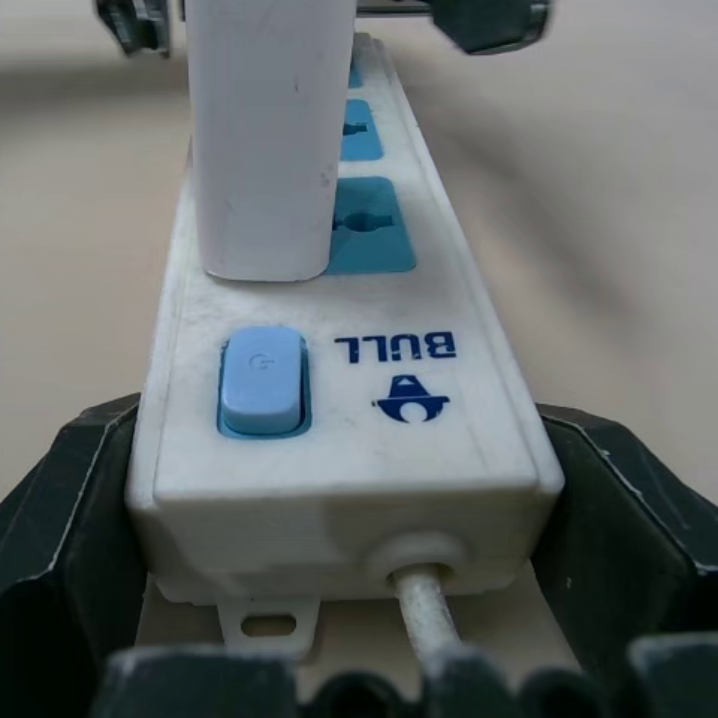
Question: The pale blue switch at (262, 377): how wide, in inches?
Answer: About 0.4 inches across.

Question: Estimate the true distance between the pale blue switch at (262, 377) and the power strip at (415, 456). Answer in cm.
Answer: approx 2.2 centimetres

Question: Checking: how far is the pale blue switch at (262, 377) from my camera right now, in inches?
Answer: Its depth is about 3.1 inches.

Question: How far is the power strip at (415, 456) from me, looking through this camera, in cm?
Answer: Approximately 7.3 centimetres.

